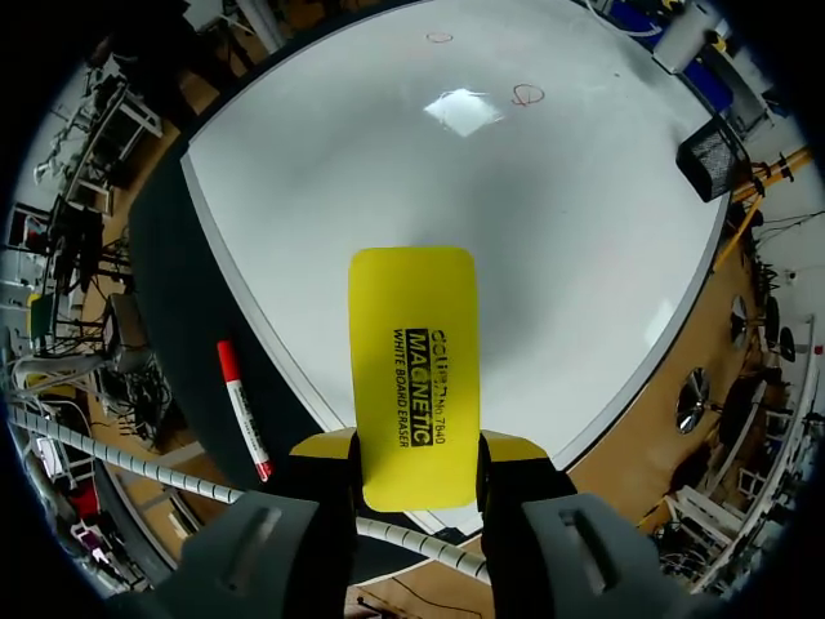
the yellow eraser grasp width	43 millimetres.
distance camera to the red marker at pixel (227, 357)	199 millimetres.
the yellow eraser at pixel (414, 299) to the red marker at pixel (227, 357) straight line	205 millimetres.
